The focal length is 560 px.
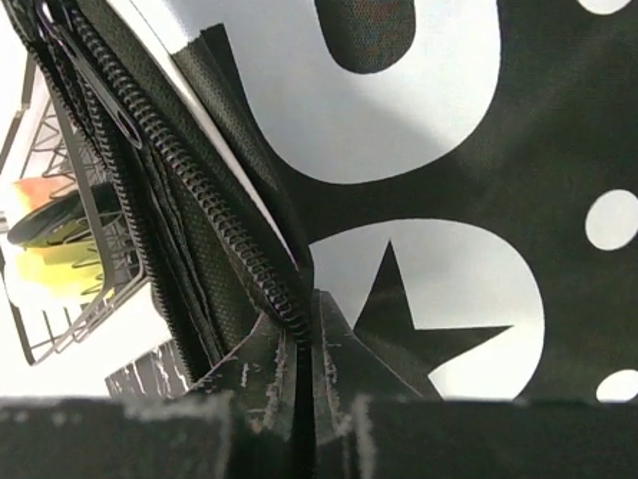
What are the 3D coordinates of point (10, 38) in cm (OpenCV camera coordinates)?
(-32.0, -20.9, 57.2)

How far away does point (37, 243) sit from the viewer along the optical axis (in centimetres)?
60.6

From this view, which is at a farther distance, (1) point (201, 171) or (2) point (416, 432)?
(1) point (201, 171)

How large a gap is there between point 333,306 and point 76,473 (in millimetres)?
97

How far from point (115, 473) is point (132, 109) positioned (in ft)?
0.327

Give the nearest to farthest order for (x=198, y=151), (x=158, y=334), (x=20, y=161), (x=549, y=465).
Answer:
1. (x=549, y=465)
2. (x=198, y=151)
3. (x=158, y=334)
4. (x=20, y=161)

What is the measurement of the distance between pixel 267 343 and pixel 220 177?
0.038 meters

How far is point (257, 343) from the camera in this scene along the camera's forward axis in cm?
10.3

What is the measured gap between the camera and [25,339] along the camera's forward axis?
77.2cm

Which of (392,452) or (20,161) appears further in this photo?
(20,161)

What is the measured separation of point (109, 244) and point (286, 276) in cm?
41.2

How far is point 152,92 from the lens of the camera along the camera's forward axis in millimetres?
118

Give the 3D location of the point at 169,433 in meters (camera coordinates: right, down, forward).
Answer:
(-0.009, 0.012, 0.033)

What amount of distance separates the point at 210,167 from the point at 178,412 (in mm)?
90

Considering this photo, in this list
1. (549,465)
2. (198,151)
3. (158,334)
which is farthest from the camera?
(158,334)

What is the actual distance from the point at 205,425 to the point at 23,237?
0.618 m

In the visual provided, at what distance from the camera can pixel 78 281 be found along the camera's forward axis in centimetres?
67.9

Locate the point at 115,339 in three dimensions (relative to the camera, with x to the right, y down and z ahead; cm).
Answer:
(-24.2, 11.8, 66.6)

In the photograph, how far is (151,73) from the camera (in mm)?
117

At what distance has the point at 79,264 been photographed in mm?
684

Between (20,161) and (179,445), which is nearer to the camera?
(179,445)

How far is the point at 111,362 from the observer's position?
2.365ft

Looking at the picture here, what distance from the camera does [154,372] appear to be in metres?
0.733
